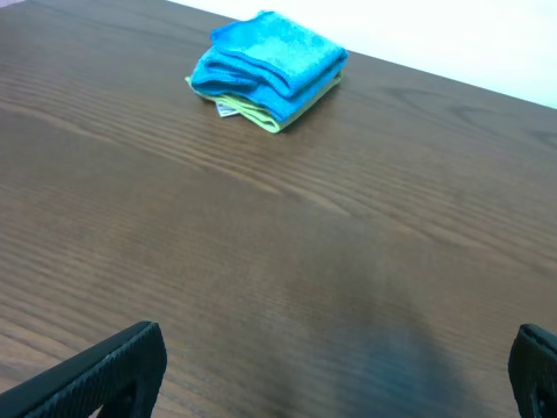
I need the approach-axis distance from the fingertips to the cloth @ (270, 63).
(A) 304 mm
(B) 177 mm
A
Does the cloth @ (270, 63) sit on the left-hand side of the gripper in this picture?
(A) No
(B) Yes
B
